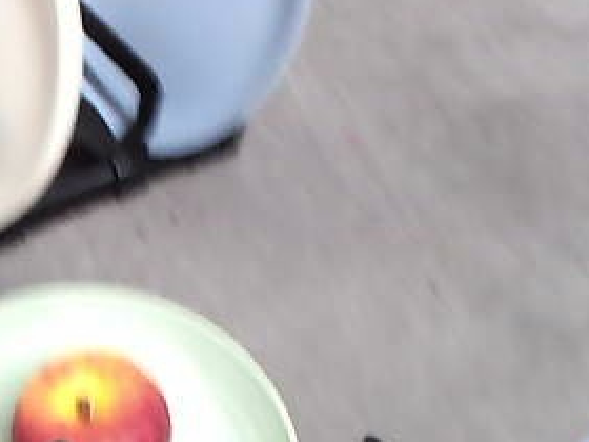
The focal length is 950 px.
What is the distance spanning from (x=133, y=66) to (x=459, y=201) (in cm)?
24.1

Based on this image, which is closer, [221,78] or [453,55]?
[221,78]

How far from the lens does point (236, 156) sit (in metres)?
0.64

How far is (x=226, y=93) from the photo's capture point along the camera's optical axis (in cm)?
56.4

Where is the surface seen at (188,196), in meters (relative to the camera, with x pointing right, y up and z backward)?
(-0.067, 0.015, -0.598)

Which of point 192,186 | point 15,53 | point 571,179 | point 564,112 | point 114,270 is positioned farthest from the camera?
point 564,112

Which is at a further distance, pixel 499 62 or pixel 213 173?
pixel 499 62

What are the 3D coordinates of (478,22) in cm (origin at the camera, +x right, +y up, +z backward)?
(15.1, 16.4, -82.0)

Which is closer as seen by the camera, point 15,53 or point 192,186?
point 15,53

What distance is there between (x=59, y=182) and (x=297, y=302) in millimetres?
156

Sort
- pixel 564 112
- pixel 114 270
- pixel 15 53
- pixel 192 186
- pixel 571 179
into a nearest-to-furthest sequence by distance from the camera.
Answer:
pixel 15 53 < pixel 114 270 < pixel 192 186 < pixel 571 179 < pixel 564 112

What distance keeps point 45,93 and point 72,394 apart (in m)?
0.15

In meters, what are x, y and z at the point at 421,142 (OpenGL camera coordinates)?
(0.090, 0.056, -0.692)

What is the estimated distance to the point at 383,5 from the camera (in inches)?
31.61

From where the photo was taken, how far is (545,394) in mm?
561

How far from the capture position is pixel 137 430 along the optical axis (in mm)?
405

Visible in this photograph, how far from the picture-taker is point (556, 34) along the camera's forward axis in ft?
2.74

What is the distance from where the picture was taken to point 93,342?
49.5cm

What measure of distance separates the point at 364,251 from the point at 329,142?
100 millimetres

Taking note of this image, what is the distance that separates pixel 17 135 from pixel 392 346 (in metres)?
0.24

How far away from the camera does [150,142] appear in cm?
57.3

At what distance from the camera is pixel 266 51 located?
55.0 centimetres

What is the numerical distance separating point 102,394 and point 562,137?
45.5cm
